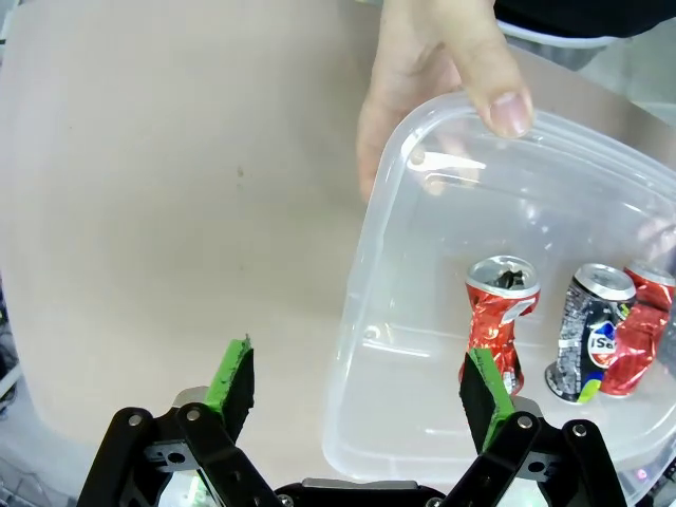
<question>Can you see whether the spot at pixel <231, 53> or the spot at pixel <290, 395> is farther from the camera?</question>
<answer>the spot at pixel <290, 395></answer>
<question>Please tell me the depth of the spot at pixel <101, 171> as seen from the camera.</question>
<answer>0.323 m</answer>
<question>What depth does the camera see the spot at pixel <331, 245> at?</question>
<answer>0.356 m</answer>
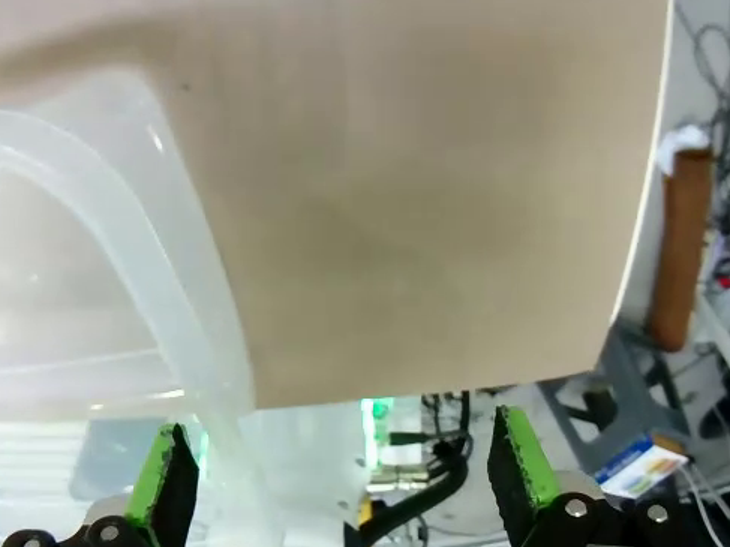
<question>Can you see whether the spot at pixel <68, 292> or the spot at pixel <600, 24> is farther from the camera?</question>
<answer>the spot at pixel <68, 292></answer>
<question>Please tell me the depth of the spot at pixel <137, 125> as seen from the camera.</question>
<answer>0.184 m</answer>
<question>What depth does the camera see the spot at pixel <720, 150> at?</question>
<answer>1.234 m</answer>
